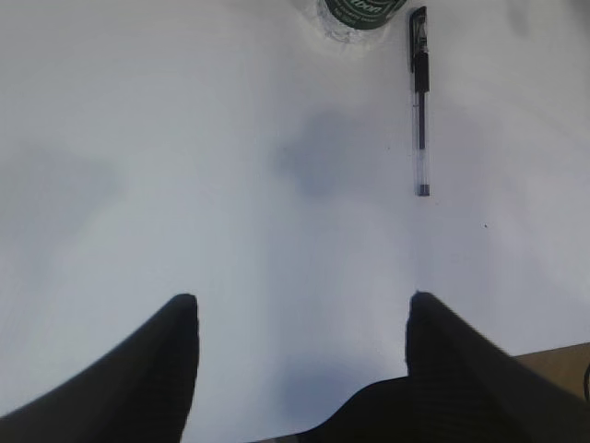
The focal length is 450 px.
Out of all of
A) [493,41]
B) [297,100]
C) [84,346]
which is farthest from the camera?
[493,41]

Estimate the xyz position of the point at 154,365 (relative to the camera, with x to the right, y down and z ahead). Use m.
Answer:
(-0.027, 0.030, 0.087)

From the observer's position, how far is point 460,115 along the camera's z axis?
1.220 ft

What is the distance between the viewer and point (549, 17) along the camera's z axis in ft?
1.288

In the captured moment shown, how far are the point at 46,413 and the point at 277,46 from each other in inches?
12.57

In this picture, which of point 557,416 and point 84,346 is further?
point 84,346

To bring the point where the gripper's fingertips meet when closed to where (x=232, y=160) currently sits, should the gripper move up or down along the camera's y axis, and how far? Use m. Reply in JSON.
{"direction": "up", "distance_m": 0.066}

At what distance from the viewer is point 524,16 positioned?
15.27 inches

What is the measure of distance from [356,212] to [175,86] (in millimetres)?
164

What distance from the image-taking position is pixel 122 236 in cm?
31.8

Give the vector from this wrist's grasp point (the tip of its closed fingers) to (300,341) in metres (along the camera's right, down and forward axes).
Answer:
(0.002, 0.069, 0.216)

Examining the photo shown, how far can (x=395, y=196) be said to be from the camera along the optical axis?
35.7cm

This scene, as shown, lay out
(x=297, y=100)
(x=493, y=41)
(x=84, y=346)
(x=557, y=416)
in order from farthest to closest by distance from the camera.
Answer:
1. (x=493, y=41)
2. (x=297, y=100)
3. (x=84, y=346)
4. (x=557, y=416)

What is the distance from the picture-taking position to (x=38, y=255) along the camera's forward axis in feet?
1.009

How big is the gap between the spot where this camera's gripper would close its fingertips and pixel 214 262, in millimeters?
217

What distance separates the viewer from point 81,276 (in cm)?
31.2

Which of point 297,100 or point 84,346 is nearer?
point 84,346

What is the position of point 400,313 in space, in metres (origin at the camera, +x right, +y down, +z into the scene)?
(0.082, 0.083, 0.352)

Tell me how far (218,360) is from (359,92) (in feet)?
0.748

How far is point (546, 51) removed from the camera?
0.390 m

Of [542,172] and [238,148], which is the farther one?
[542,172]

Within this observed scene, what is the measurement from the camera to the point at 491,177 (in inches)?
14.71

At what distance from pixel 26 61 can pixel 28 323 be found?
0.178m

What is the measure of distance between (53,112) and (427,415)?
309 millimetres

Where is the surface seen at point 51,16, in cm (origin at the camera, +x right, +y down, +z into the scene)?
(-17.0, -13.3, 31.9)

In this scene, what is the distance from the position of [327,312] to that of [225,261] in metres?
0.086

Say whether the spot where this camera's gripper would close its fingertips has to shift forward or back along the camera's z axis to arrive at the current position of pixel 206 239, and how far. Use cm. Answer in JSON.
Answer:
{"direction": "forward", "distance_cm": 20.8}
